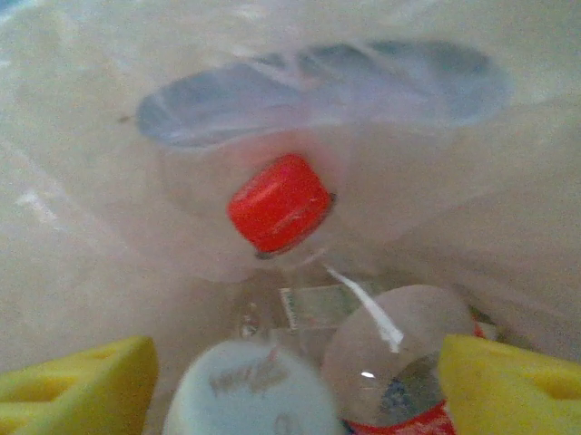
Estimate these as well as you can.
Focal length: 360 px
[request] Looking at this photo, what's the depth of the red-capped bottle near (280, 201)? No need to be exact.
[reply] roughly 10 centimeters
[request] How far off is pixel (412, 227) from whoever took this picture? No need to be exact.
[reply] roughly 12 centimeters
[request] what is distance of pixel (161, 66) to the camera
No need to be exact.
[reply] roughly 7 centimeters
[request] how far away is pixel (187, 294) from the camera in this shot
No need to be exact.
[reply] roughly 16 centimeters
